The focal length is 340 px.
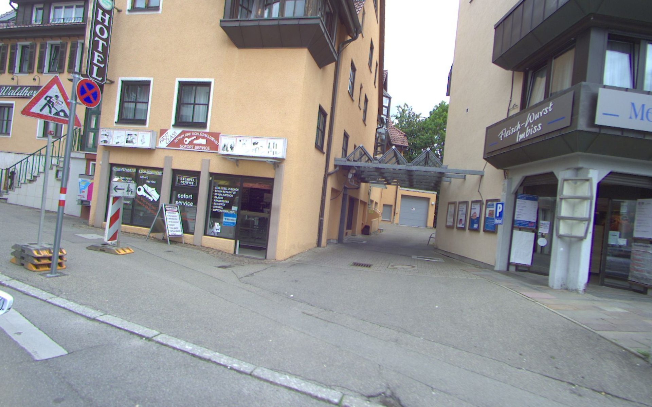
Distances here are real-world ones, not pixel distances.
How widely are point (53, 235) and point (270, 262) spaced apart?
5.25 meters

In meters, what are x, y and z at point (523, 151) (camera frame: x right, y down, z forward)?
(4.66, -1.40, 7.96)

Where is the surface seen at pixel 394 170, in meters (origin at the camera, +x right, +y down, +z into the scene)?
(2.51, -1.54, 12.61)

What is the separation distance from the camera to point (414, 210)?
29.9 metres

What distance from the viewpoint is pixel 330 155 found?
11669 millimetres

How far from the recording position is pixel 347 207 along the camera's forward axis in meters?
15.0

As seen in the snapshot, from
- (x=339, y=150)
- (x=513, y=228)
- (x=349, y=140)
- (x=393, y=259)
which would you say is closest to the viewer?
(x=513, y=228)

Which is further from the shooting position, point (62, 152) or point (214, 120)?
point (62, 152)

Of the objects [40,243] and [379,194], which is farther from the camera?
[379,194]

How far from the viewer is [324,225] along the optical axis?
38.3 ft

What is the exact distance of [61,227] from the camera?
9381 mm

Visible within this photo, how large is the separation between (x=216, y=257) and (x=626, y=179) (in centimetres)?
915

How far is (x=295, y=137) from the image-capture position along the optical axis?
8.78m

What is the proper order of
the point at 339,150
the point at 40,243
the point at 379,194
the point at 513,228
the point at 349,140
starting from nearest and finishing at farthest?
the point at 40,243
the point at 513,228
the point at 339,150
the point at 349,140
the point at 379,194

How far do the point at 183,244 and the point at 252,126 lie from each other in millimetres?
3689

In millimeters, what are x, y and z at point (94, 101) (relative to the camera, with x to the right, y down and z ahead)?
(-3635, -1666, 5235)

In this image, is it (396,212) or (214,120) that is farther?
(396,212)

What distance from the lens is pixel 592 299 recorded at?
6.21 m

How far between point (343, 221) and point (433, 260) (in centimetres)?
464

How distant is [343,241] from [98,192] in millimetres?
9163

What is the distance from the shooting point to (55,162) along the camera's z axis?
14549 millimetres

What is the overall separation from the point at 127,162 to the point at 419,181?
11.1m

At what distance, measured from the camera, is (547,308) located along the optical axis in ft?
18.3
